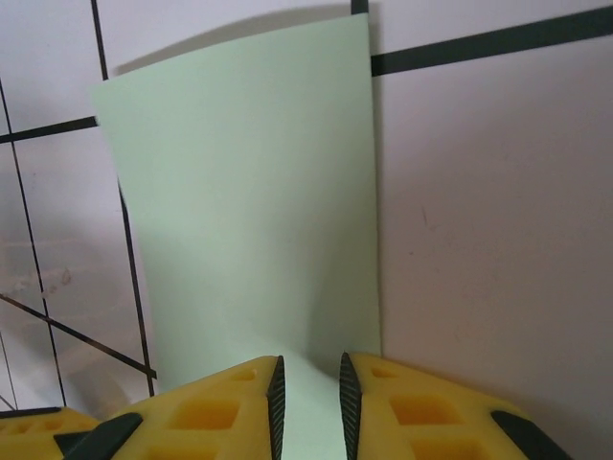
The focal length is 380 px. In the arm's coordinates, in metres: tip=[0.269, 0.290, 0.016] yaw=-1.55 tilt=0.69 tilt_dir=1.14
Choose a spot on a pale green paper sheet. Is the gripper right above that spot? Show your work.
Pale green paper sheet: pixel (241, 141)
Spot straight below the gripper: (328, 363)
Offset right in the picture ≈ -0.025 m
Offset up in the picture ≈ 0.058 m
Picture right, in the arm's axes = (cos(yaw), sin(yaw)) = (cos(-1.55), sin(-1.55)) = (0.021, -1.000)
Picture up, in the arm's axes = (-sin(yaw), cos(yaw)) = (1.000, 0.021)
Move = offset right × picture right + offset up × picture up = -0.025 × (0.021, -1.000) + 0.058 × (1.000, 0.021) = (0.057, 0.026) m
Goal = tip + move = (0.269, 0.290) + (0.057, 0.026) = (0.326, 0.316) m
Distance to move = √(0.057² + 0.026²) = 0.063 m
Lined up (within 0.02 m)? 0.063 ≥ 0.02, so no
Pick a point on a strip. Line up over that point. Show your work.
Strip: pixel (588, 24)
Spot straight below the gripper: (328, 363)
Offset right in the picture ≈ 0.048 m
Offset up in the picture ≈ 0.071 m
Picture right, in the arm's axes = (cos(yaw), sin(yaw)) = (cos(-1.55), sin(-1.55)) = (0.021, -1.000)
Picture up, in the arm's axes = (-sin(yaw), cos(yaw)) = (1.000, 0.021)
Move = offset right × picture right + offset up × picture up = 0.048 × (0.021, -1.000) + 0.071 × (1.000, 0.021) = (0.072, -0.047) m
Goal = tip + move = (0.269, 0.290) + (0.072, -0.047) = (0.341, 0.243) m
Distance to move = √(0.072² + (-0.047)²) = 0.086 m
Lined up already (within 0.02 m)? 0.086 ≥ 0.02, so no
